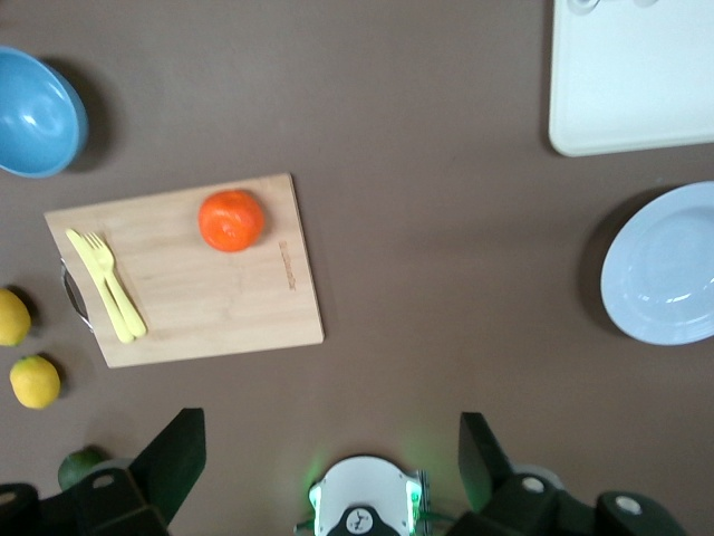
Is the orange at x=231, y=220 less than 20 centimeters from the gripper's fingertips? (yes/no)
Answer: No.
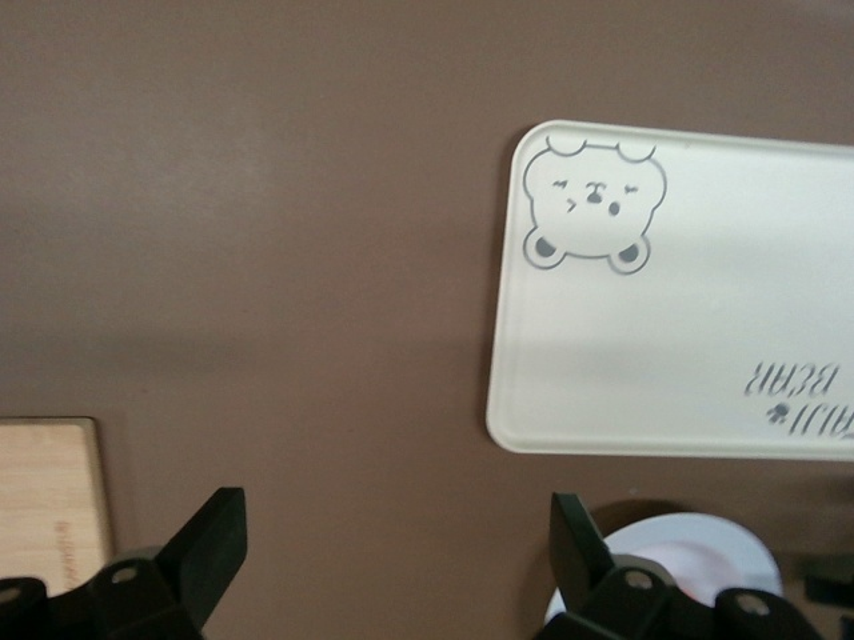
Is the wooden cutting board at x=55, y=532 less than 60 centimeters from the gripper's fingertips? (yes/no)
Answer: Yes.
